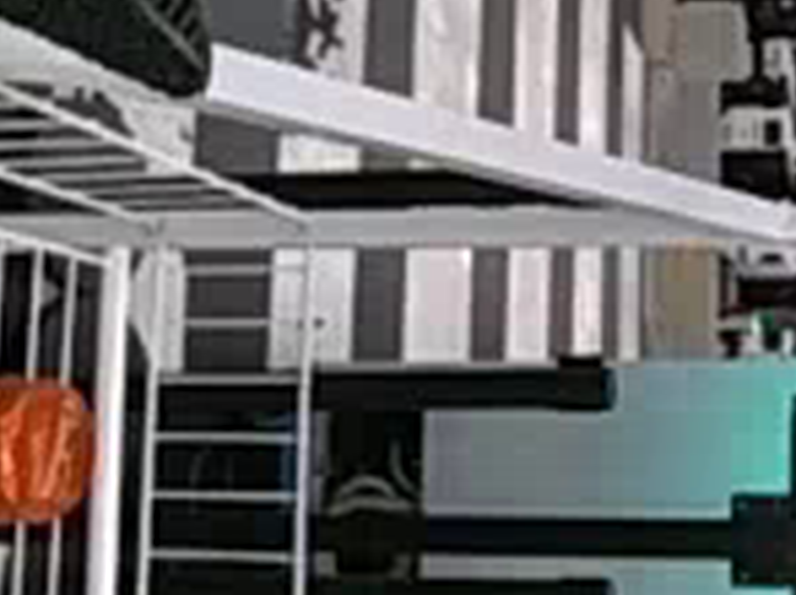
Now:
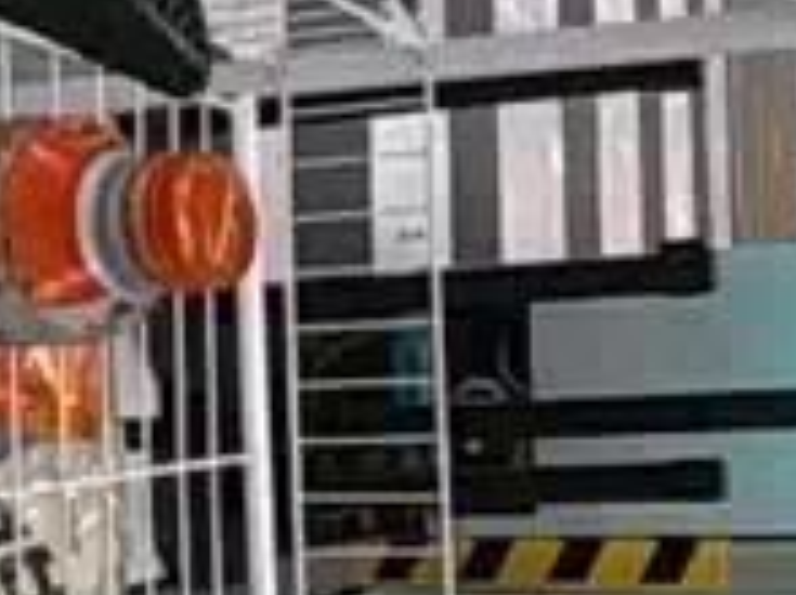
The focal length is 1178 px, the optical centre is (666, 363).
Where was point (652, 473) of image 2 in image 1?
[537, 590]
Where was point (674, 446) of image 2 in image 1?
[558, 567]
